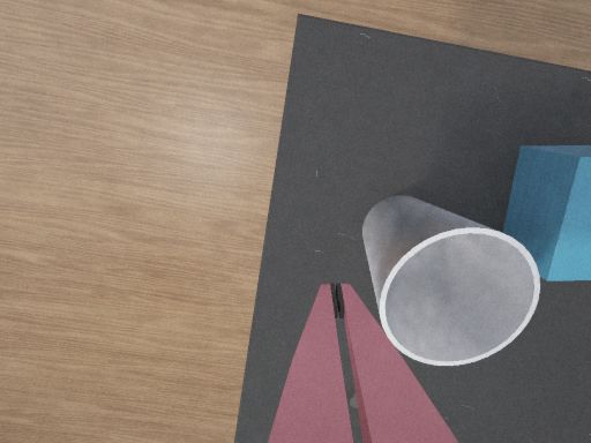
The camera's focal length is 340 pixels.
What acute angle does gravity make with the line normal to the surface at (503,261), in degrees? 83°
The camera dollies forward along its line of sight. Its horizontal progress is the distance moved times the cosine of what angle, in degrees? 71°
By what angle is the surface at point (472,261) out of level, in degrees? 83°
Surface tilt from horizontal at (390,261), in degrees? 84°
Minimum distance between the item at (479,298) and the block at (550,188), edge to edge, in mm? 54 millimetres
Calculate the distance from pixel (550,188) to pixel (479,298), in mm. 95 millimetres
